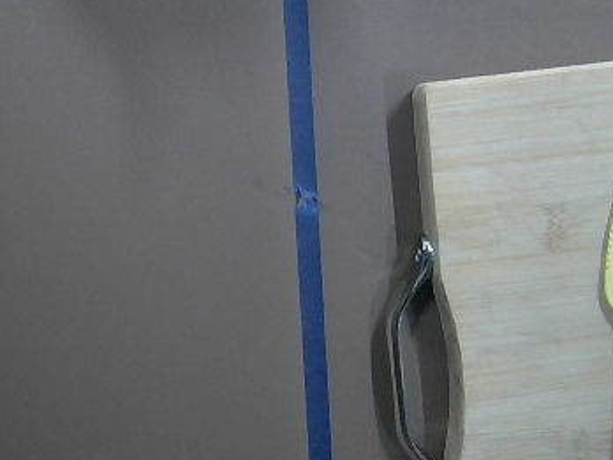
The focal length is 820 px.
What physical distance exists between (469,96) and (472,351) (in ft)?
0.342

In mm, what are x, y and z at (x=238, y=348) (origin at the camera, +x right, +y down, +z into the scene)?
(-29, 50, 346)

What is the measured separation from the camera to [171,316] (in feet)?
1.119

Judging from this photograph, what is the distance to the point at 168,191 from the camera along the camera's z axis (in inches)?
13.20

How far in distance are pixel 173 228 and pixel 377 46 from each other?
0.370 ft

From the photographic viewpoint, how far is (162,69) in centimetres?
32.9

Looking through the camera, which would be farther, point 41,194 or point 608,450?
point 608,450

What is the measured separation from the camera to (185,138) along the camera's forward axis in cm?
33.4

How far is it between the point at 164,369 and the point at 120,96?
0.116m

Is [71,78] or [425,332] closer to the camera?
[71,78]

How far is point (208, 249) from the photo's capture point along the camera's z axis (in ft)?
1.116

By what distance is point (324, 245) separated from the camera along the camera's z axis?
1.136 ft

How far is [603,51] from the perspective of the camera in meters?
0.352

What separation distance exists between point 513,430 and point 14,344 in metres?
0.210

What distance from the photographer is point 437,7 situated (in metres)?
0.341

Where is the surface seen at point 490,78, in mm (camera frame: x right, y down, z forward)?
(73, -61, 336)

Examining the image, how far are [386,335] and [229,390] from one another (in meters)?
0.070

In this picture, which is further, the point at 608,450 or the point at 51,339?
the point at 608,450

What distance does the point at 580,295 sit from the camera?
0.349 meters

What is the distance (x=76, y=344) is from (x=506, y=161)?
7.54 inches

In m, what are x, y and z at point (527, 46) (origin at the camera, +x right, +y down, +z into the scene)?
(0.091, -0.076, 0.347)
